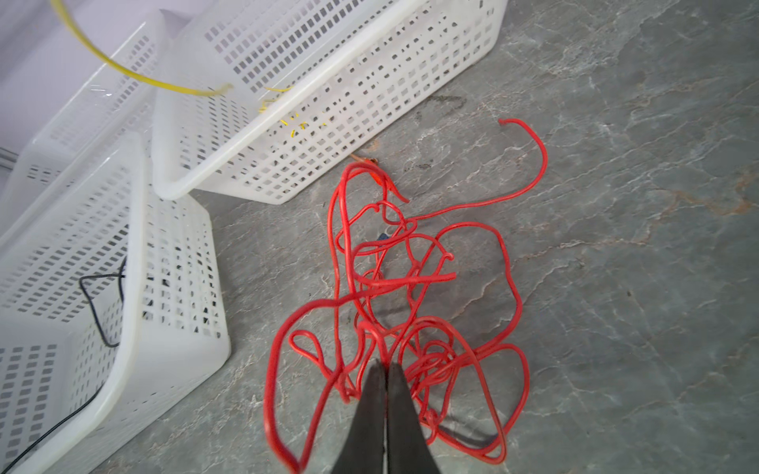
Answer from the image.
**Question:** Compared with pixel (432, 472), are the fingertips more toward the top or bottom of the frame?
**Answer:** top

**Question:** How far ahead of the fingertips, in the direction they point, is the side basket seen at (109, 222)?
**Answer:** 9.1 in

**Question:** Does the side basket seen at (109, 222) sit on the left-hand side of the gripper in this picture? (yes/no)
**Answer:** yes

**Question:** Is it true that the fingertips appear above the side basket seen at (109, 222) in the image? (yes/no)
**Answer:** no

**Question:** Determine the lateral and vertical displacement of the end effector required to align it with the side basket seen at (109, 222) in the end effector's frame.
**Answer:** 13.0 in left, 2.1 in down

